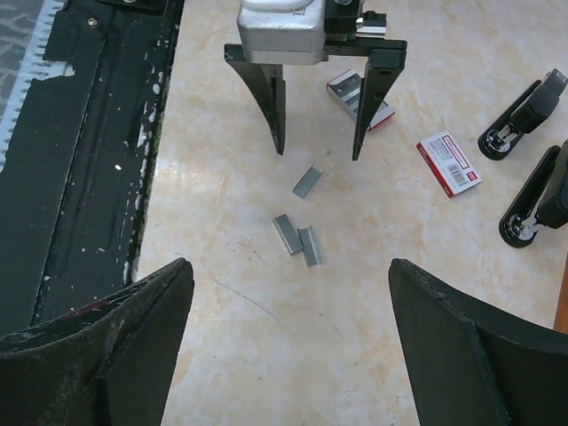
From where the picture was taken, the small white-and-red box at x=458, y=177 is about 0.400 m away.
Measured from the fingertips, the stapler at x=557, y=177 is 0.341 m away.
Relative to the jaws, the side-to-side position of the small white-and-red box at x=458, y=177 is 0.167 m right.
